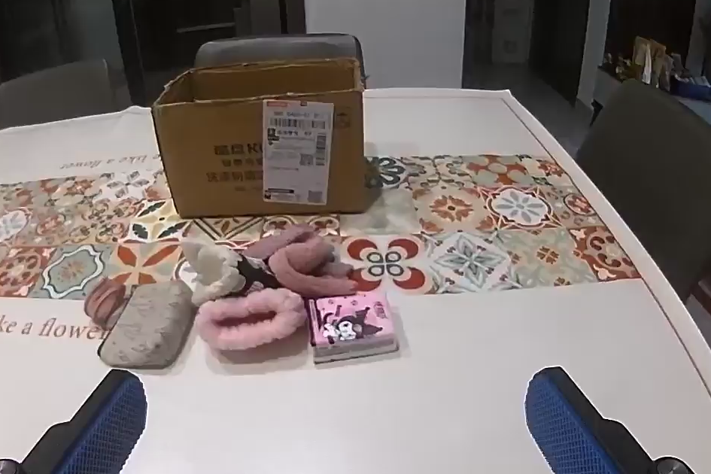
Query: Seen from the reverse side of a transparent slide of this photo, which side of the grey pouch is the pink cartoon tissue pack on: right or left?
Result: left
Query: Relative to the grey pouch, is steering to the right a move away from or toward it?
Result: away from
